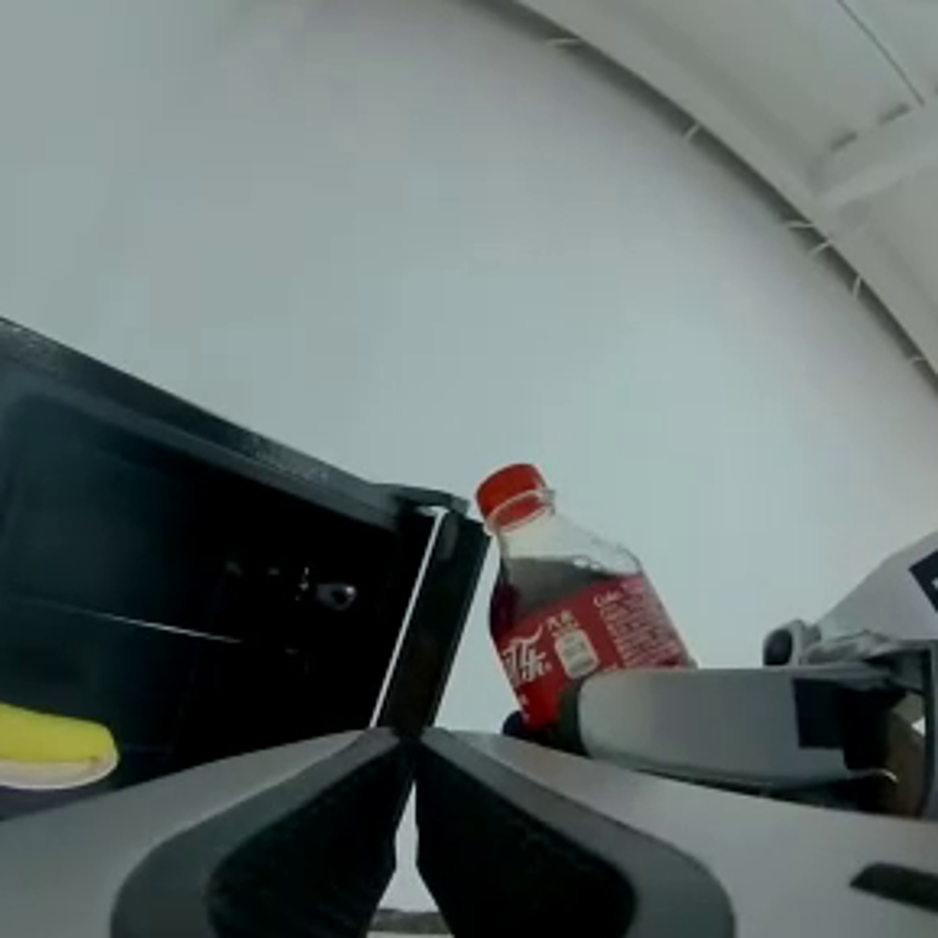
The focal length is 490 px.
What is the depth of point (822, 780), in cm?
9.2
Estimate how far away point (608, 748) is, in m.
0.11
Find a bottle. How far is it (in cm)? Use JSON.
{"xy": [576, 608], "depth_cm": 14.6}
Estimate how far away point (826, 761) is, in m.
0.09
